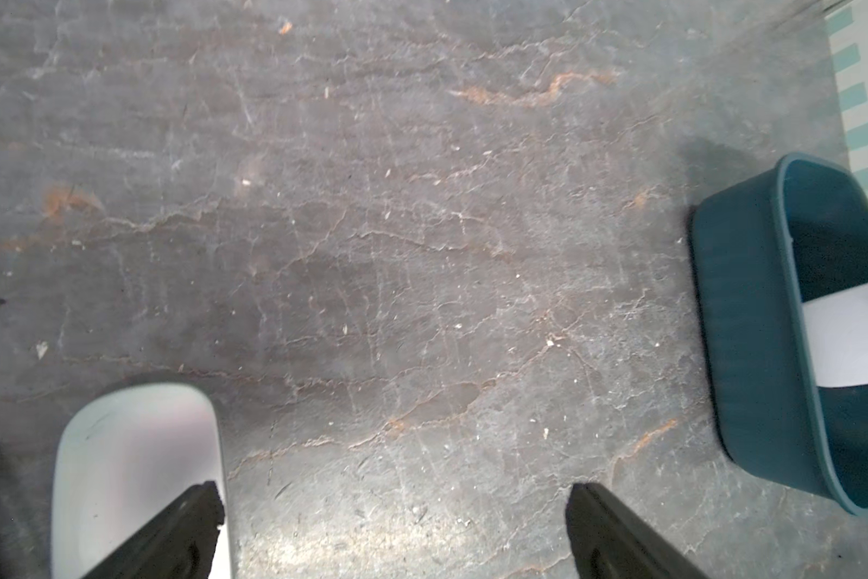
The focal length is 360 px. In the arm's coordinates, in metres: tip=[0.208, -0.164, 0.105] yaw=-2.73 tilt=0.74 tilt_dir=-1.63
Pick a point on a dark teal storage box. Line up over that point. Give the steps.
Dark teal storage box: pixel (786, 245)
Where the gripper would land: (315, 443)
Offset right in the picture ≈ 0.303 m
Offset up in the picture ≈ 0.112 m
Picture right, in the arm's axes = (cos(yaw), sin(yaw)) = (cos(-2.73), sin(-2.73)) = (-0.916, -0.400)
Picture up, in the arm's axes = (-sin(yaw), cos(yaw)) = (0.400, -0.916)
Move = offset right × picture right + offset up × picture up = 0.303 × (-0.916, -0.400) + 0.112 × (0.400, -0.916) = (-0.233, -0.224) m
New position = tip + move = (0.208, -0.164) + (-0.233, -0.224) = (-0.025, -0.388) m
Distance to move = √((-0.233)² + (-0.224)²) = 0.323 m
Lined up before the move (within 0.02 m)? 0.323 ≥ 0.02, so no
